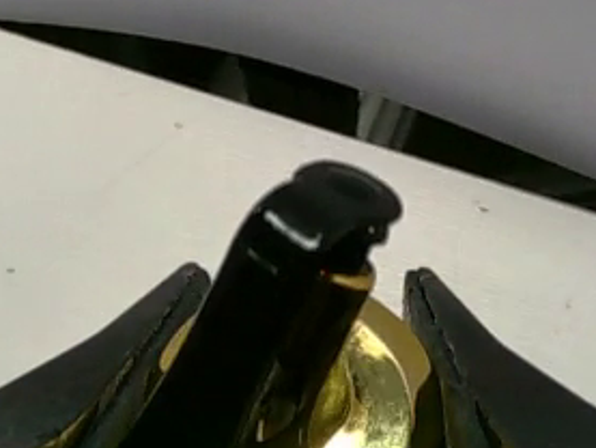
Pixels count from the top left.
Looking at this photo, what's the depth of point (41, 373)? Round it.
10cm.
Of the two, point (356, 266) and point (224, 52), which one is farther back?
Point (224, 52) is the more distant one.
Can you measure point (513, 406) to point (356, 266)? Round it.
About 2cm.
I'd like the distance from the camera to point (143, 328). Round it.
It's 11cm away.
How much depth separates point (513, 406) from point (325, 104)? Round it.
Point (325, 104) is farther by 53cm.
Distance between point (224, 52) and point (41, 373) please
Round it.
They're about 56cm apart.
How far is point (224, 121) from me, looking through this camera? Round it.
It's roughly 58cm from the lens.
